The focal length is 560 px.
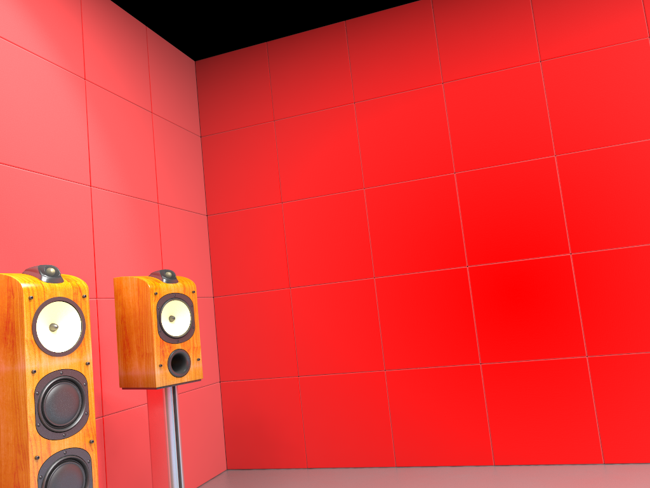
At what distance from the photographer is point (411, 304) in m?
3.00

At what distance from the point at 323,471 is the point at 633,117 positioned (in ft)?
7.84

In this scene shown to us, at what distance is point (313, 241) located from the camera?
126 inches

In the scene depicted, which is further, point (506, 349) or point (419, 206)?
point (419, 206)

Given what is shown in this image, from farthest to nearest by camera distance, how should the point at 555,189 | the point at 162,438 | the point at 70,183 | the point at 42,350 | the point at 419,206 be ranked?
the point at 419,206 > the point at 555,189 > the point at 70,183 > the point at 162,438 > the point at 42,350

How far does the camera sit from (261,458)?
3202 mm

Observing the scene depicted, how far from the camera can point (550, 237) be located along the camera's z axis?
2809 millimetres

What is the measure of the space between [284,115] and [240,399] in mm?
1684

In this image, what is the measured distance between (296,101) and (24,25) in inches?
58.4

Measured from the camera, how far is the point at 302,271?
3.22 meters

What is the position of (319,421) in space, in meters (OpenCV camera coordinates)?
(-0.03, 0.98, 3.11)

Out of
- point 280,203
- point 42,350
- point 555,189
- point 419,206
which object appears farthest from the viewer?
point 280,203

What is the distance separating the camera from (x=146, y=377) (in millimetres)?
1965

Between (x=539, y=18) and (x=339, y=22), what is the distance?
1090mm

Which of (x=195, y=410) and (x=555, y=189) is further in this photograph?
(x=195, y=410)

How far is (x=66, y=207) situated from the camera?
235 centimetres

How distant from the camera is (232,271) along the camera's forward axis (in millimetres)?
3359

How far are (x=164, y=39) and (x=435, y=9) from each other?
1551mm

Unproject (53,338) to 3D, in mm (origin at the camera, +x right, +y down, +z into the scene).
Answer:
(-744, 258, 1539)

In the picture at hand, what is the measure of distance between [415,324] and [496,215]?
0.71m

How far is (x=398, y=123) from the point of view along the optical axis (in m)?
3.11

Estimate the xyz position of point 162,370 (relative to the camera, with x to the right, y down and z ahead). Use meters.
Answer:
(-0.57, 0.44, 1.95)

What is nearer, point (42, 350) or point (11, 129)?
point (42, 350)
